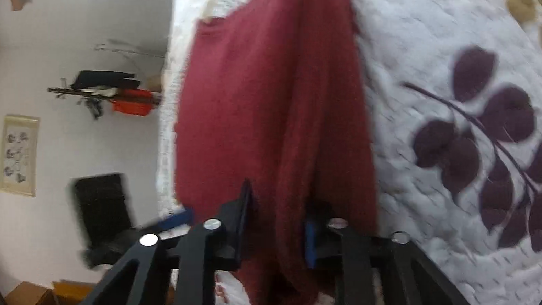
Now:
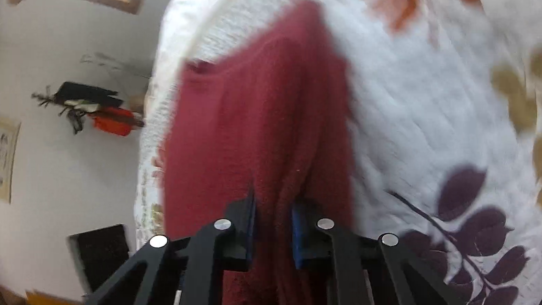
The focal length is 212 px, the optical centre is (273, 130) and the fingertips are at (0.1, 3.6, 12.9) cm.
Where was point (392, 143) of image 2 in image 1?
[396, 37]
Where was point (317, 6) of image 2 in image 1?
out of view
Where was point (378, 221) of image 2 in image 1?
[393, 120]
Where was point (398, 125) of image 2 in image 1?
[401, 23]
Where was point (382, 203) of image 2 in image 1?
[394, 99]
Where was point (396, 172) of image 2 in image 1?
[404, 62]
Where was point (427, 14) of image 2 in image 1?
out of view
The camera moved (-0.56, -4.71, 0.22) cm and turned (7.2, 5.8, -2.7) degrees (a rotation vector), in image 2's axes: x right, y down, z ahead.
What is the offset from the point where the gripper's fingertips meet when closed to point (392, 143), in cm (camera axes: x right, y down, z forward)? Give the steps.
Match in image 1: (396, 37)
Lens distortion: too large to triangulate
Estimated depth ≈ 12.7 cm
Right of the camera ≈ 8.0 cm
Down from the camera ≈ 0.8 cm
Offset = (right, down, depth) - fingertips = (8.0, 0.8, 12.7) - (0.1, 3.6, 12.9) = (7.9, -2.8, -0.2) cm
If I closed now, would that point be between the fingertips? no
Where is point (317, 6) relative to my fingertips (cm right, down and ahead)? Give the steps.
Match in image 1: out of view, so can't triangulate
Estimated depth ≈ 20.4 cm
Right of the camera ≈ 4.9 cm
Down from the camera ≈ -13.9 cm
Offset = (right, down, depth) - fingertips = (4.9, -13.9, 20.4) - (0.1, 3.6, 12.9) = (4.8, -17.5, 7.5) cm
If I closed now, would that point be between the fingertips? no
